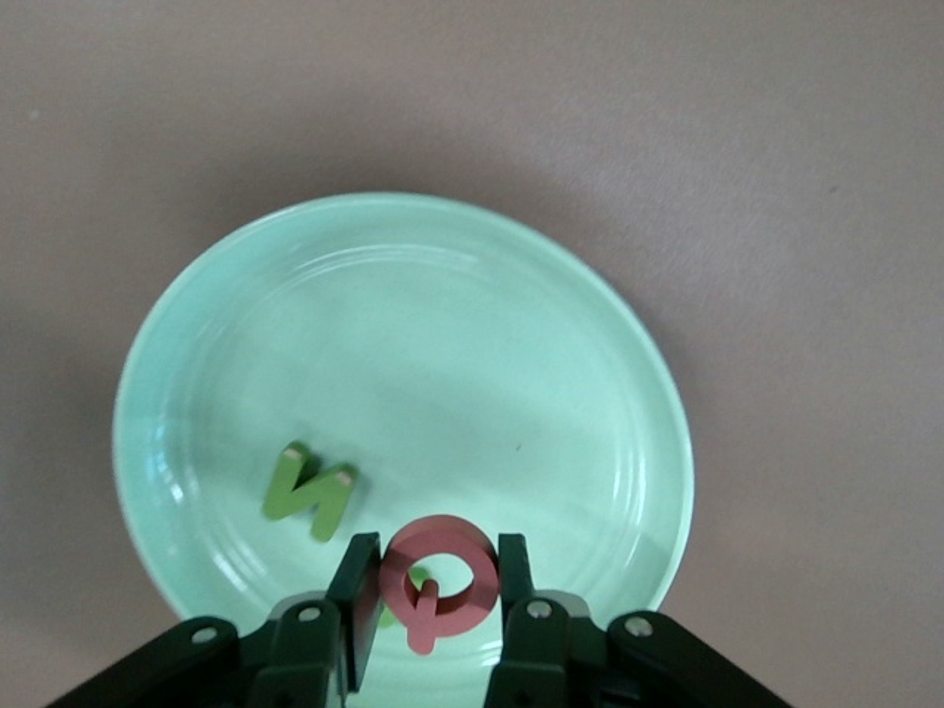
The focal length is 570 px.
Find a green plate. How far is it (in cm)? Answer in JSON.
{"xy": [415, 335], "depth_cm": 20.0}
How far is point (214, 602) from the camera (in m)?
0.219
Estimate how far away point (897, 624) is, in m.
0.214
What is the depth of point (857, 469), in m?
0.201
